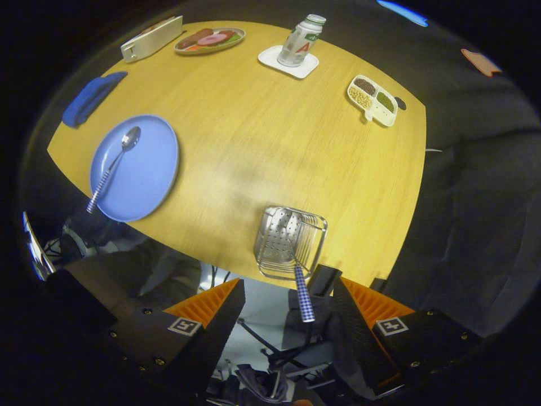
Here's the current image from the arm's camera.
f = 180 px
i need the depth for the checked-handle fork at <303, 293> Answer: 7.9 in
closer one? the spot at pixel <418, 228> / the spot at pixel <138, 213> Answer: the spot at pixel <138, 213>
what is distance of the spot at pixel <177, 198> to the camera Answer: 11.8 in
i need the depth for the spot at pixel <287, 316> Answer: 41.7 in
